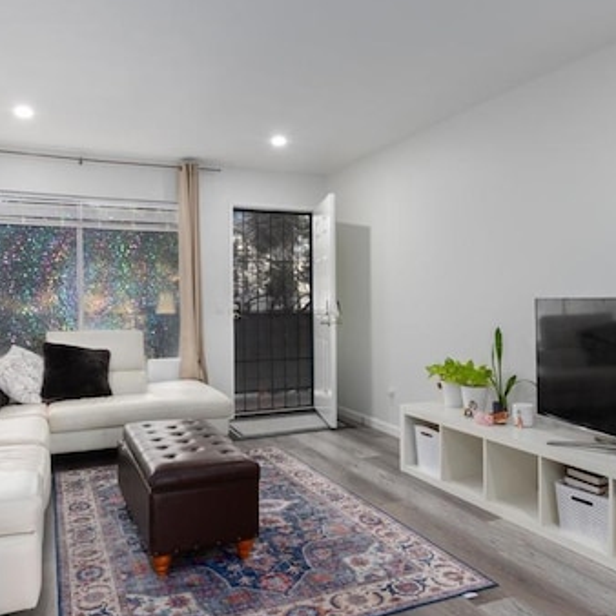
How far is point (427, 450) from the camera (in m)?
3.590
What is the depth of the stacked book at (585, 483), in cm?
260.9
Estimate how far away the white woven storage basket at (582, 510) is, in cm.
257.8
